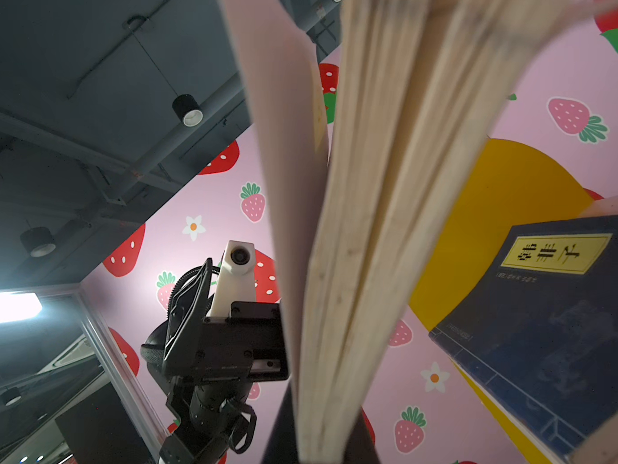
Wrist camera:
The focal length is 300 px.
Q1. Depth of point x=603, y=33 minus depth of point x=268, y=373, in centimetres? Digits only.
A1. 7.8

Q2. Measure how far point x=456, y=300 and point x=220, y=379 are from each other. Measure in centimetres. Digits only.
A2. 22.7

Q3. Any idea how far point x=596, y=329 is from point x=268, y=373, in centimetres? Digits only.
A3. 23.7

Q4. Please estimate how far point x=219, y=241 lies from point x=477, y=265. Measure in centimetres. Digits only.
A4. 63.8

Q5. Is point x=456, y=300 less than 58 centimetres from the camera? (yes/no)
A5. Yes

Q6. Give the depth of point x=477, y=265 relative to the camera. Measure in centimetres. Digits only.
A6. 28.3

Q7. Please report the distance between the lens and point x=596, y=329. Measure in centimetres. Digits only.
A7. 13.4

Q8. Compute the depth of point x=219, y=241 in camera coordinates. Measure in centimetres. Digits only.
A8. 78.6

